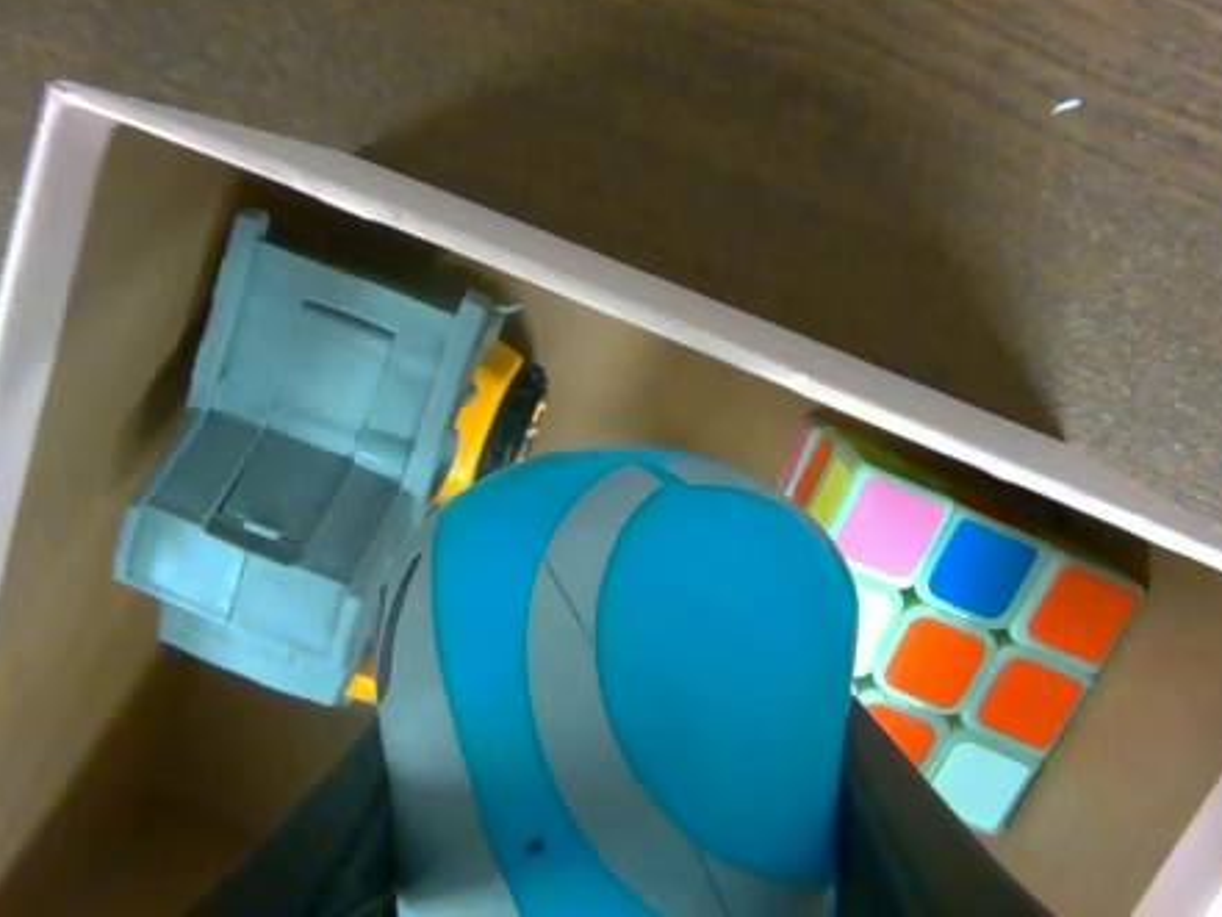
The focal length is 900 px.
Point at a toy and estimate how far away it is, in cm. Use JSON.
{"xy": [317, 455], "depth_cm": 15.9}
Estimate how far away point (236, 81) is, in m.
0.215
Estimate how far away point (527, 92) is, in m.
0.209
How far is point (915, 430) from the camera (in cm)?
11.4
